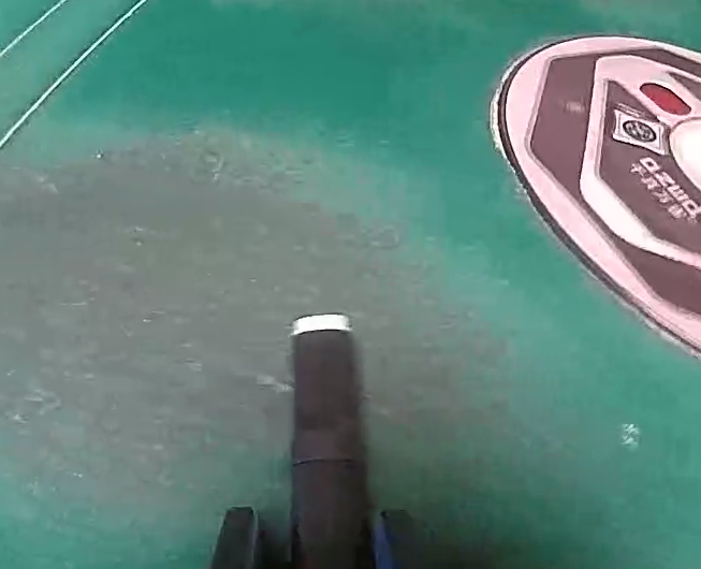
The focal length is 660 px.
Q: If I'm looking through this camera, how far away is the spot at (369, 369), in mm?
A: 151 mm from the camera.
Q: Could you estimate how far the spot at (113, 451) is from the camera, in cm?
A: Looks like 13.3 cm.
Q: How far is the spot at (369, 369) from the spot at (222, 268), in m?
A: They're about 0.048 m apart.
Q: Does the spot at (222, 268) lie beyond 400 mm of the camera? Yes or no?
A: No.
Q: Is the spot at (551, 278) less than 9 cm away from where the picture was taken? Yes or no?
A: No.
